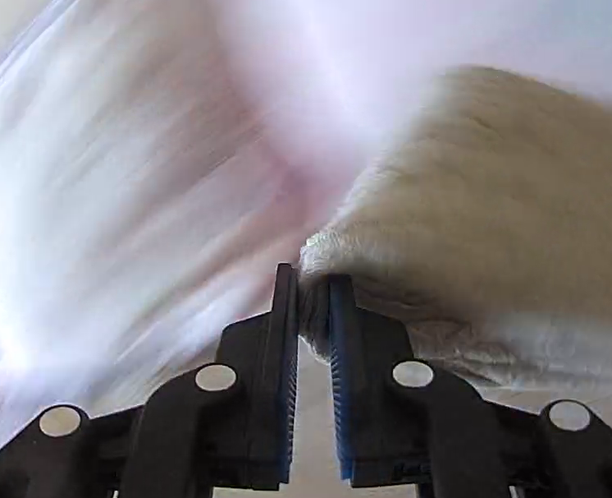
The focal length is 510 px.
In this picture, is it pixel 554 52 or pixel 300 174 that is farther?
pixel 300 174

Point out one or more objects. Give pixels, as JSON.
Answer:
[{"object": "beige sweater", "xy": [520, 192]}]

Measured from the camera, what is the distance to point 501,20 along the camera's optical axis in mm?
234

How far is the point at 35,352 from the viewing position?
1.760 feet

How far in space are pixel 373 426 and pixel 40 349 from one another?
0.560 m

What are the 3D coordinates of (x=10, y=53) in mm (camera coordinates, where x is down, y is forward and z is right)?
(-163, 373, -270)

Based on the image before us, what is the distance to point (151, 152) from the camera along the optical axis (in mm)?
366

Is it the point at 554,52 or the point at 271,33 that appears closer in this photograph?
the point at 554,52

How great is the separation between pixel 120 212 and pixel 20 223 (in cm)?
12.5

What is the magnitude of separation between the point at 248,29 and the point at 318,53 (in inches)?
2.82

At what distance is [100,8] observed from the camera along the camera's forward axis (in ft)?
1.074

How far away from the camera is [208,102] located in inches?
13.74

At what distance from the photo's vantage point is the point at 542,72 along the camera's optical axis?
0.237 metres

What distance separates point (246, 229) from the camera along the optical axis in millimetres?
380

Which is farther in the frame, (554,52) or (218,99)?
(218,99)

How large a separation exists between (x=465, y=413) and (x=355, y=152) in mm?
283

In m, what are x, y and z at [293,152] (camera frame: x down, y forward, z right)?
(-0.071, 0.367, -0.009)

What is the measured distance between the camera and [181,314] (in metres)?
0.422
